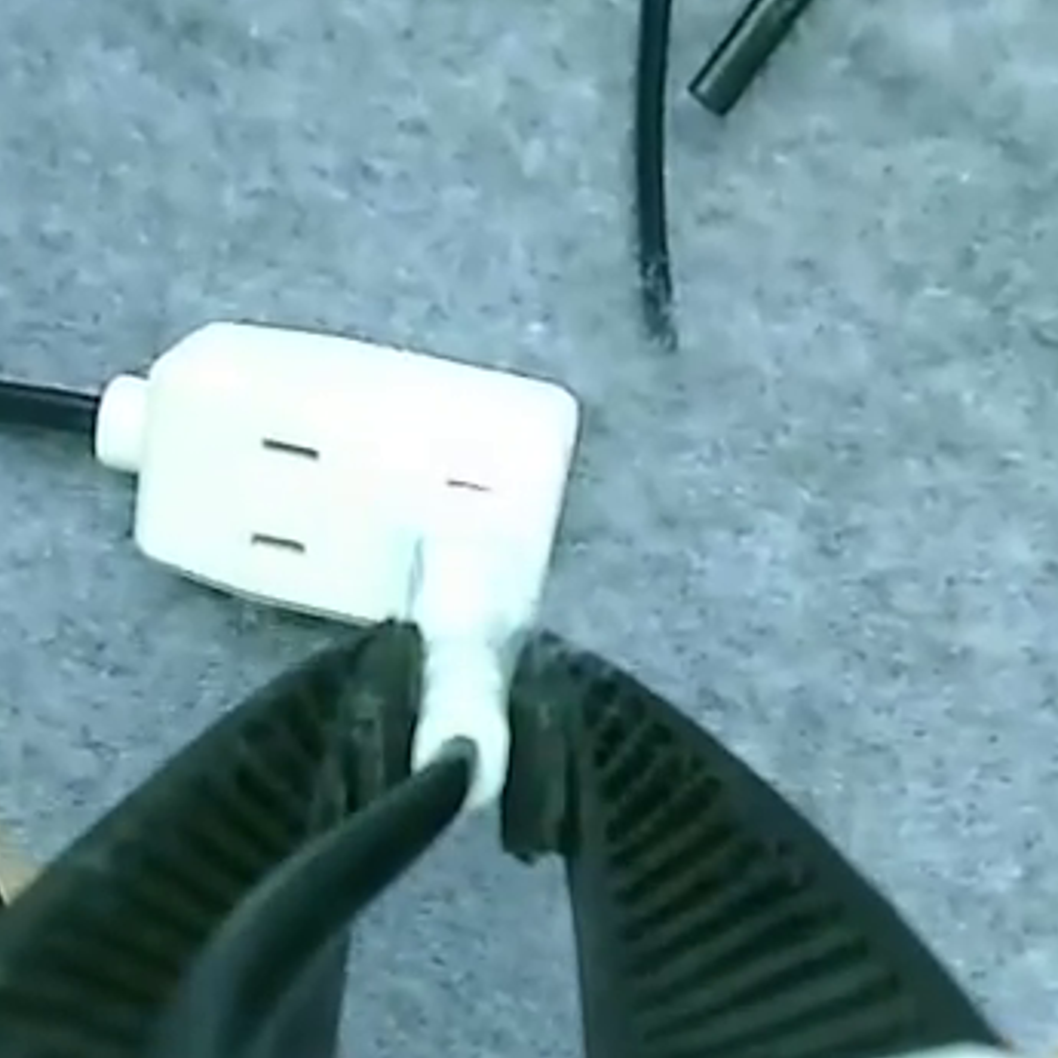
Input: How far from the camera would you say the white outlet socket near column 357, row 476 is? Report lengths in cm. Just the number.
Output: 16.1
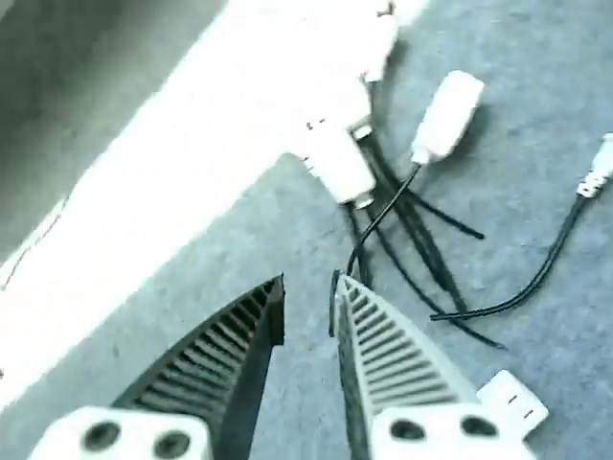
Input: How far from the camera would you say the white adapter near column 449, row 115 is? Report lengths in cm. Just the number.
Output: 24.8
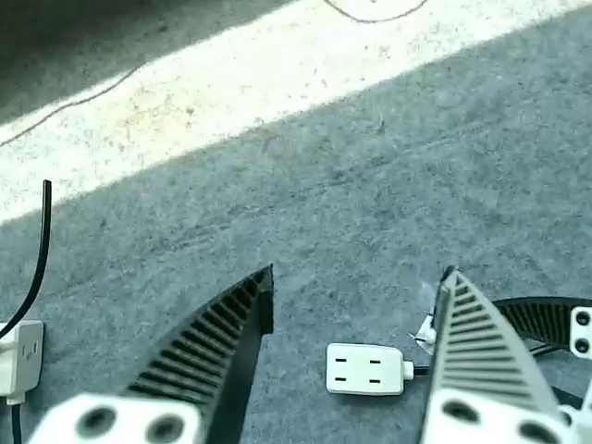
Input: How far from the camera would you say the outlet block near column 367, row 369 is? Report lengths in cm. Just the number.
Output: 26.4
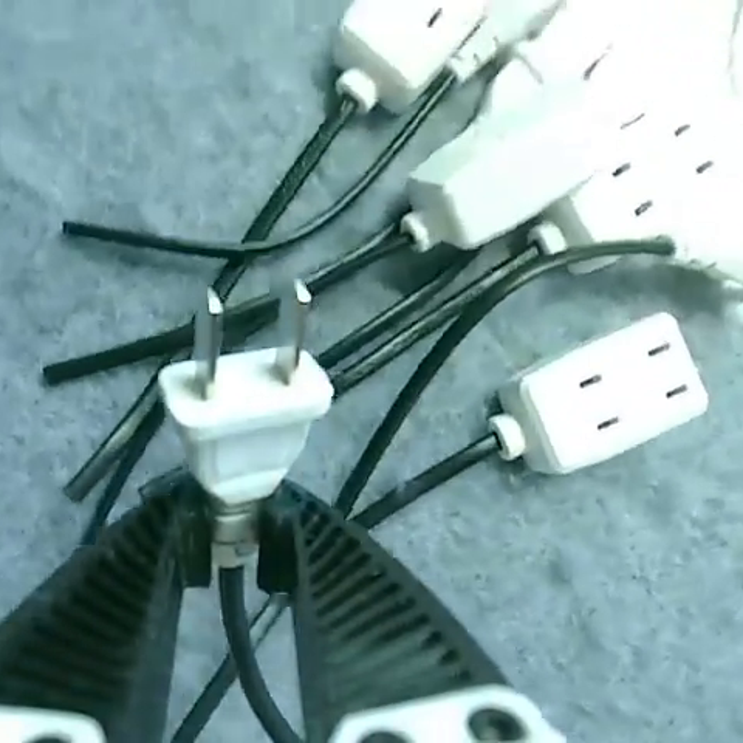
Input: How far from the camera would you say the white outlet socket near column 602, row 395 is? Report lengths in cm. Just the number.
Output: 18.4
